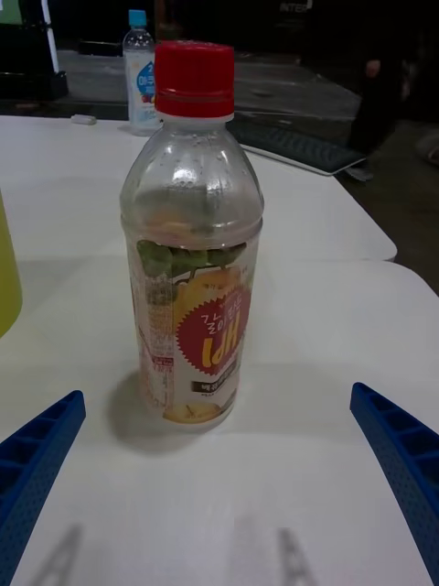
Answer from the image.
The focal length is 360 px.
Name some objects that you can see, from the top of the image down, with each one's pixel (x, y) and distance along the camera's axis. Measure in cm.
plastic bottle with blue cap: [138, 46]; 64.3 cm
small white object: [80, 119]; 78.4 cm
black keyboard: [322, 156]; 66.3 cm
plastic bottle with red cap: [192, 200]; 14.4 cm

